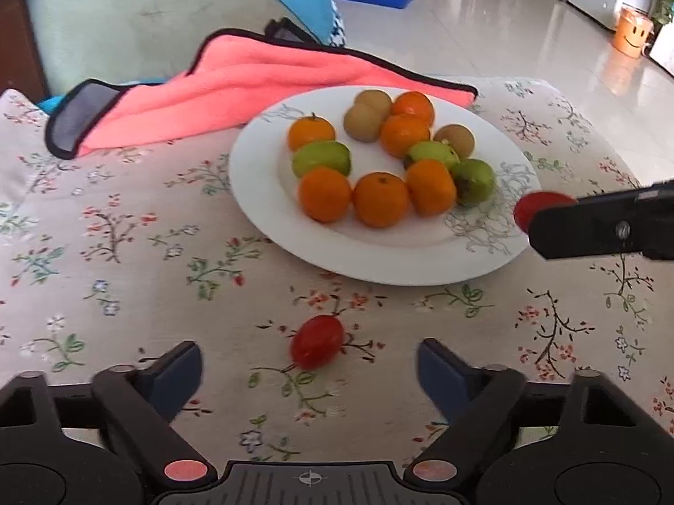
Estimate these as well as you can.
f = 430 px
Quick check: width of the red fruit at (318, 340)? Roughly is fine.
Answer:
Around 3 centimeters across.
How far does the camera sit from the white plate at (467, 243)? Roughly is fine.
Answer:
Close to 22 centimeters.
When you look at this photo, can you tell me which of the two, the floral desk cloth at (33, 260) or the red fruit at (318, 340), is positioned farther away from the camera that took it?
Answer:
Farther: the floral desk cloth
